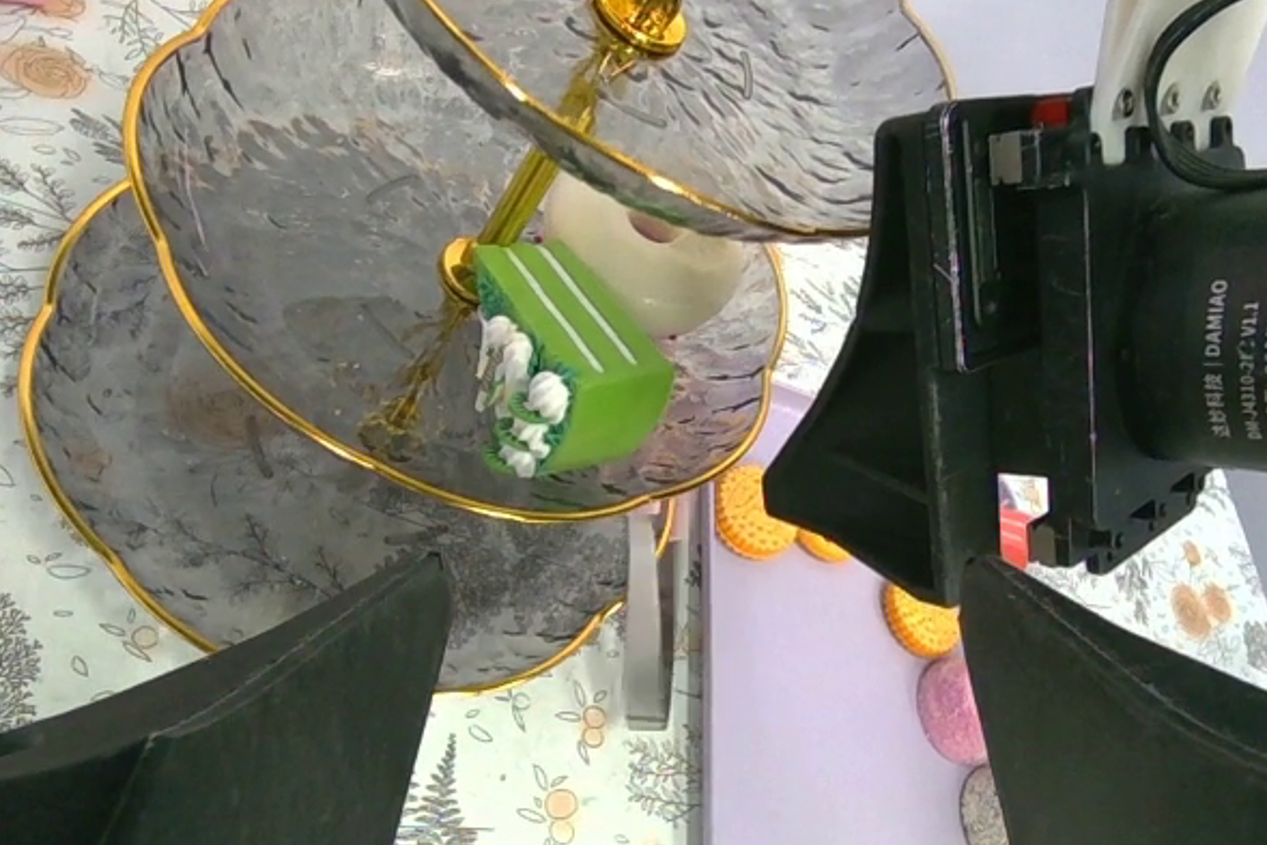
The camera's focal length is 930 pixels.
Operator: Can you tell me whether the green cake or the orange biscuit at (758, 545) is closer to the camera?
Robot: green cake
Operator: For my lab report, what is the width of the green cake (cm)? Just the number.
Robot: 5.0
